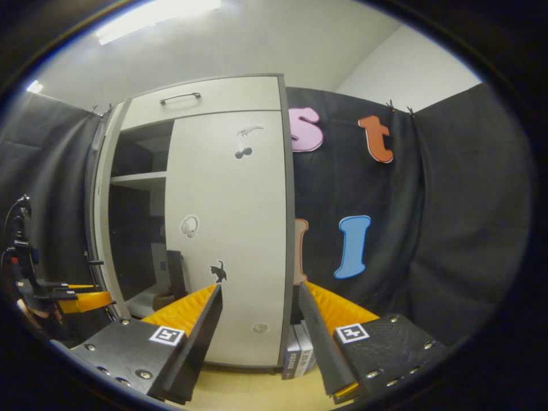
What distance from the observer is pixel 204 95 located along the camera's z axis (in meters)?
0.35

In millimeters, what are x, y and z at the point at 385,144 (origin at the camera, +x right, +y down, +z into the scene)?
(522, -322, 697)

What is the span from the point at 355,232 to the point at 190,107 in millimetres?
713

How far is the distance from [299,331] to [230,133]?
2.037 ft

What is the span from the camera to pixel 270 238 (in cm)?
33.6

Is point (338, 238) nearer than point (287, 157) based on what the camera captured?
No

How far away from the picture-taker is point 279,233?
0.34 metres

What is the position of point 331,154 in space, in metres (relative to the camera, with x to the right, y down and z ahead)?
(0.224, -0.224, 0.663)

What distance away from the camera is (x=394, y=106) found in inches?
34.81

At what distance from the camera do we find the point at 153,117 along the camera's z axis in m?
0.34

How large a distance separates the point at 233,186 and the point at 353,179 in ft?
1.69

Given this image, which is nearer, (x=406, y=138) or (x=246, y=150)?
(x=246, y=150)

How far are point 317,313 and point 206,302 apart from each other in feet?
0.25

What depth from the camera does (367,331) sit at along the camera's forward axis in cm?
6.3

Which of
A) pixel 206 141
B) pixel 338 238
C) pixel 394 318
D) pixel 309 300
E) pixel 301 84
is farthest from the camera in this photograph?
pixel 301 84

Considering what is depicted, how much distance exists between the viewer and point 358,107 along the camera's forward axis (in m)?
0.72

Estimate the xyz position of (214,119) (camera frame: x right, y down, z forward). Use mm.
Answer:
(-124, -213, 344)

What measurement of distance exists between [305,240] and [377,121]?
726 millimetres

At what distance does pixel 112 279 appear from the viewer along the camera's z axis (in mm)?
322

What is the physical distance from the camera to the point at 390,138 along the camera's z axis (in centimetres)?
70.3

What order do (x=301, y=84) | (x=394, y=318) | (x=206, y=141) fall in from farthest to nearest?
(x=301, y=84)
(x=206, y=141)
(x=394, y=318)

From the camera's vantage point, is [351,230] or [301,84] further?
[301,84]

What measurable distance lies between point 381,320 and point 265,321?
347 millimetres
